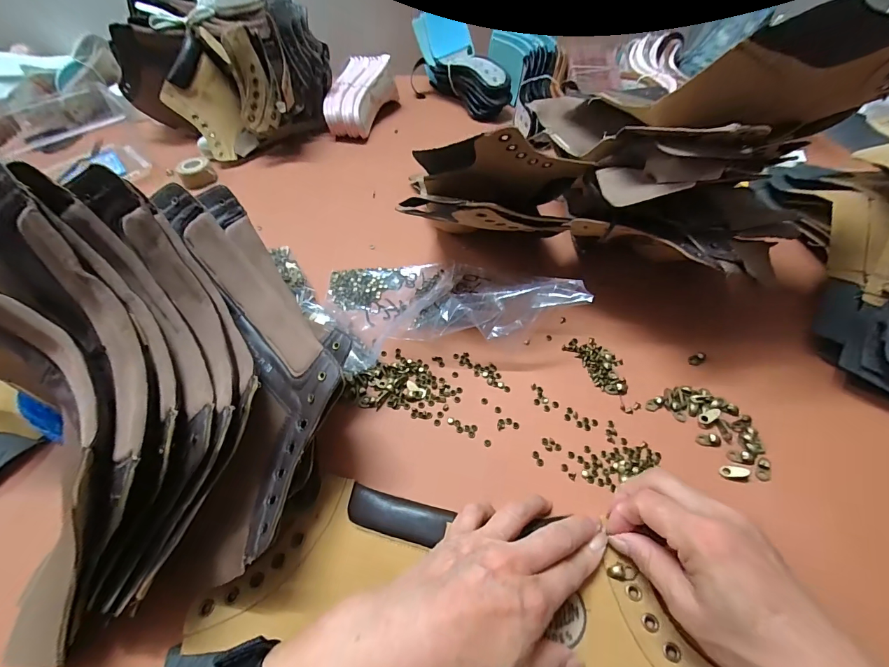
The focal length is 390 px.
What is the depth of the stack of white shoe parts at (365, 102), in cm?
66.7
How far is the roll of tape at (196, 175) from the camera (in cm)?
58.8
